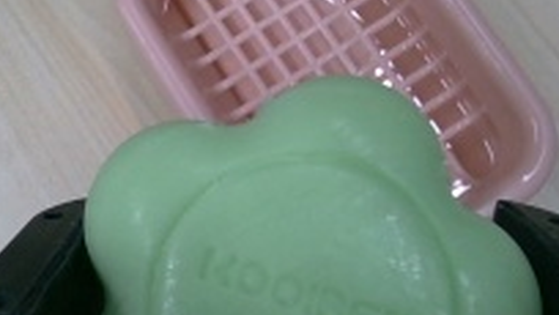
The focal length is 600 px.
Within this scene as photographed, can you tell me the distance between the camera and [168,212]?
72 millimetres

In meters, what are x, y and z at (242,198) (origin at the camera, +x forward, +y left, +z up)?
(0.070, 0.004, -0.005)

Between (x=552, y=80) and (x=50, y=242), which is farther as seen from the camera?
(x=552, y=80)

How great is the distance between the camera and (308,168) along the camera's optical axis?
7.0 centimetres

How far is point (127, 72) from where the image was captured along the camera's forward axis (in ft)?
0.652

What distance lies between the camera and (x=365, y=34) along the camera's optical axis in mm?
187

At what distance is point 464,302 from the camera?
0.071 m

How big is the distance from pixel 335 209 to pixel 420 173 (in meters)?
0.012

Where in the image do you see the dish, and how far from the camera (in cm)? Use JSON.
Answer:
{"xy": [316, 1], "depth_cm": 18.9}

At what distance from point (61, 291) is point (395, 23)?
143 millimetres

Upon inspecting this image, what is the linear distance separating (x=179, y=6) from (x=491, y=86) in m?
0.091

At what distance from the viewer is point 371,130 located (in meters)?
0.074

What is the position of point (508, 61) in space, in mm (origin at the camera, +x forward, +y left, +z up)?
(166, -61, 26)

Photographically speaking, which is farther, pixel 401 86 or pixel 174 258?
pixel 401 86

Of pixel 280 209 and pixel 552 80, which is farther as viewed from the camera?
pixel 552 80

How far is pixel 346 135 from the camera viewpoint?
0.241 feet

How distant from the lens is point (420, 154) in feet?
0.247

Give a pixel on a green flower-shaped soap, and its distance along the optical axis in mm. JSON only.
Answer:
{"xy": [302, 302], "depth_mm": 69}

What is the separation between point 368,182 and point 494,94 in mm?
112
